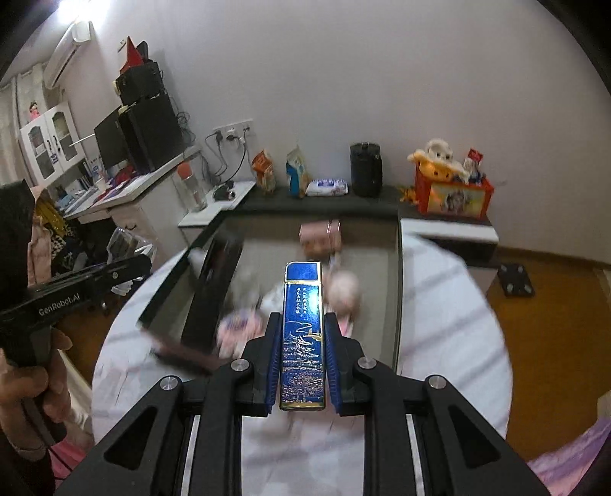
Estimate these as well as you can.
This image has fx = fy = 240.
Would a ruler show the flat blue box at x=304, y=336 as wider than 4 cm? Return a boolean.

False

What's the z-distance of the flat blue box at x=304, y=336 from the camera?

Approx. 3.9 in.

